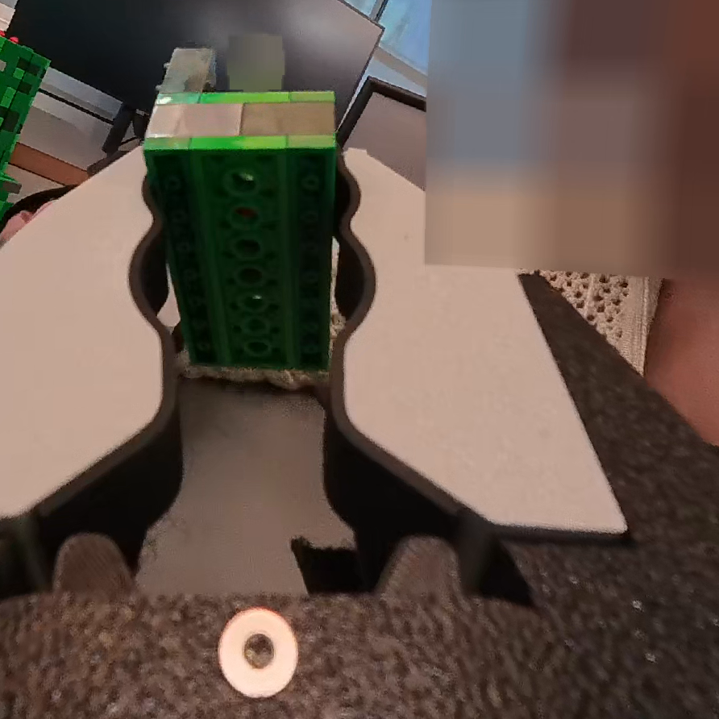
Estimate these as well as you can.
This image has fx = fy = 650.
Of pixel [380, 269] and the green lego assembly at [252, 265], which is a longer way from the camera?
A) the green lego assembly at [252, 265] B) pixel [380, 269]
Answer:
A)
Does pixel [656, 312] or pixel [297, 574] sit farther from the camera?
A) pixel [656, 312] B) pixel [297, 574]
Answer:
A)
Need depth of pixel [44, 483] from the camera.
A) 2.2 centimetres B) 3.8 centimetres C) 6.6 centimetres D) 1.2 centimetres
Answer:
C)
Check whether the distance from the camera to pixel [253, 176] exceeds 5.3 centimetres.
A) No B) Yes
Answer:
B)
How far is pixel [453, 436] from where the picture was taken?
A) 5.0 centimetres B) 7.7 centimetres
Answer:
B)
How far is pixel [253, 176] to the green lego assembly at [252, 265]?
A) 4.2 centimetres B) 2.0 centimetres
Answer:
B)
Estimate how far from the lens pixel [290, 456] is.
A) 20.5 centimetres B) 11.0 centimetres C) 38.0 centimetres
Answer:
C)
